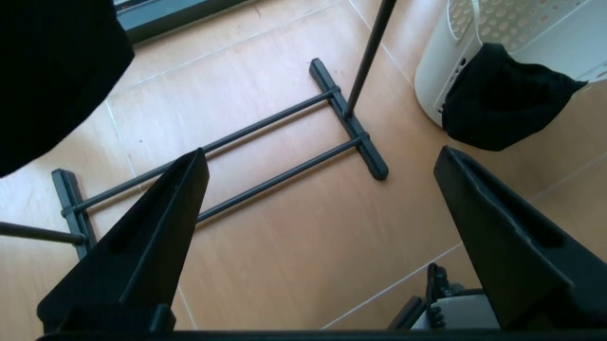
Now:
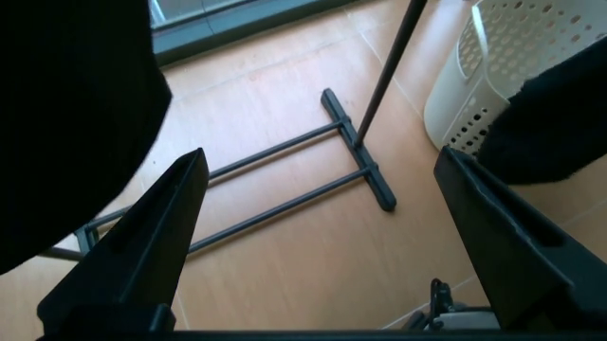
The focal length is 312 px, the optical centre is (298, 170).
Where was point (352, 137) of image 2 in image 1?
[342, 107]
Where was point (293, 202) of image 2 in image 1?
[285, 175]
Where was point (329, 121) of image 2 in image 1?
[318, 92]
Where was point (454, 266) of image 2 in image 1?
[447, 232]
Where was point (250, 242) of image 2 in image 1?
[244, 216]
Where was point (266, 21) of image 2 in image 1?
out of view
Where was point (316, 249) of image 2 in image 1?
[310, 221]
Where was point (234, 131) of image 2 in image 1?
[222, 105]
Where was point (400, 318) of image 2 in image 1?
[395, 284]
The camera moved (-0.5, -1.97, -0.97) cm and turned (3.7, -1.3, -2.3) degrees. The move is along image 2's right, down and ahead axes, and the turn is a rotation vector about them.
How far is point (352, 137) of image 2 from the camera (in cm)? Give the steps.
Same point in image 1: (342, 107)
Lens distortion: small
With the camera's turn undone = (342, 107) rotated by (-3.7, 1.3, 2.3) degrees = (351, 129)
Shift in y = 129 − 137 = -8 px, too small to triangulate
Depth ≈ 88.9 cm
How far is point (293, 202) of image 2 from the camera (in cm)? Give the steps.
Same point in image 1: (285, 175)
Lens distortion: small
With the camera's turn undone = (285, 175) rotated by (-3.7, 1.3, 2.3) degrees = (291, 195)
Shift in y = 195 − 202 = -7 px, too small to triangulate
Depth ≈ 82.7 cm
